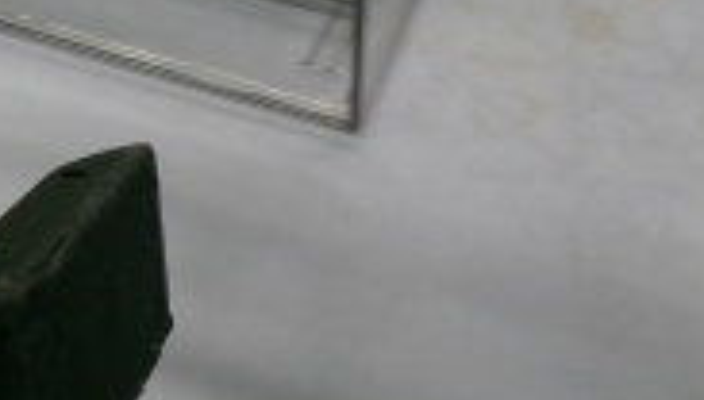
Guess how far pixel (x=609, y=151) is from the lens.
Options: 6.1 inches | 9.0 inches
6.1 inches
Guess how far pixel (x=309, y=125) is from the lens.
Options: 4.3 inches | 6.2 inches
6.2 inches
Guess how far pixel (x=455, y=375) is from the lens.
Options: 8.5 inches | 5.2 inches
5.2 inches
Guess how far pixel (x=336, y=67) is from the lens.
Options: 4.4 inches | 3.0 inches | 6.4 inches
6.4 inches
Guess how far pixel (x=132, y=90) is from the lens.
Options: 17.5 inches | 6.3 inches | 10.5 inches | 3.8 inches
6.3 inches
